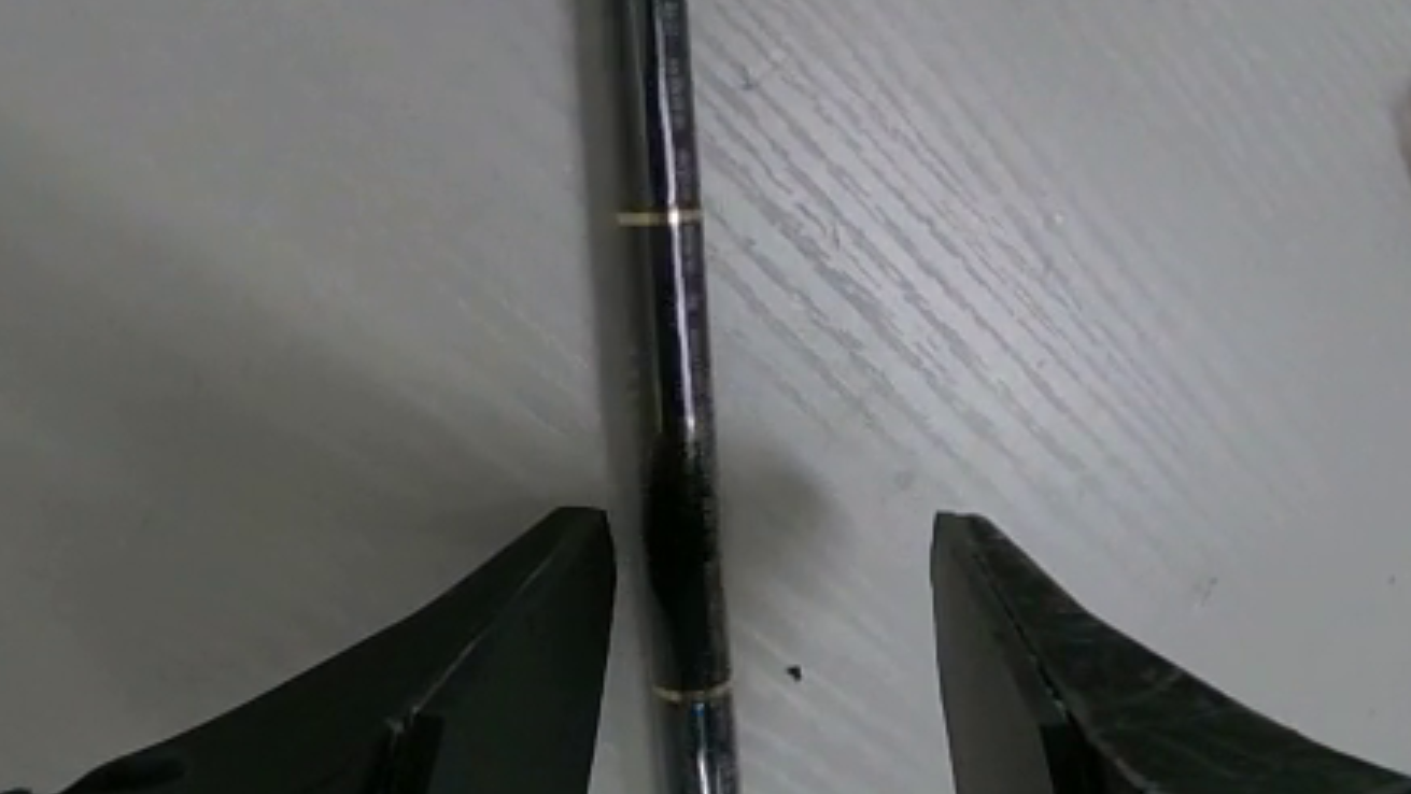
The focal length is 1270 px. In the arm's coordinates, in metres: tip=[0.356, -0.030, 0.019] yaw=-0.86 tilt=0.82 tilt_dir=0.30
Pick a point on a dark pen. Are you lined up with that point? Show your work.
Dark pen: at (666, 414)
Going straight down, the gripper lands at: (737, 516)
Offset right in the image ≈ -0.010 m
Offset up in the image ≈ 0.014 m
Image right, in the arm's axes = (cos(yaw), sin(yaw)) = (cos(-0.86), sin(-0.86)) = (0.652, -0.758)
Image up, in the arm's axes = (-sin(yaw), cos(yaw)) = (0.758, 0.652)
Move = offset right * image right + offset up * image up = -0.010 * (0.652, -0.758) + 0.014 * (0.758, 0.652) = (0.004, 0.017) m
Goal = tip + move = (0.356, -0.030) + (0.004, 0.017) = (0.360, -0.013) m
Length of the move = sqrt(0.004^2 + 0.017^2) = 0.017 m
Lined up (within 0.02 m)? 0.017 < 0.02, so yes
